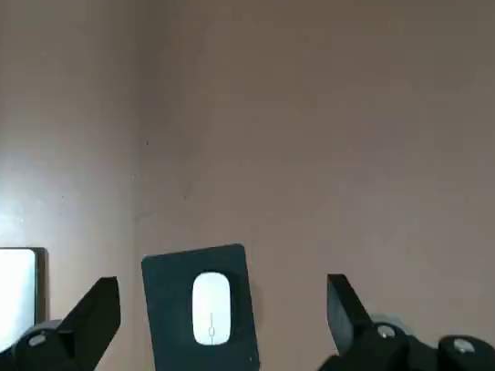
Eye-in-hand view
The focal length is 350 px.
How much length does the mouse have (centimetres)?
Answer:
10.6
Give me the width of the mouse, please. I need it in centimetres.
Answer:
5.6
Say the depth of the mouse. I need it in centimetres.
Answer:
51.6
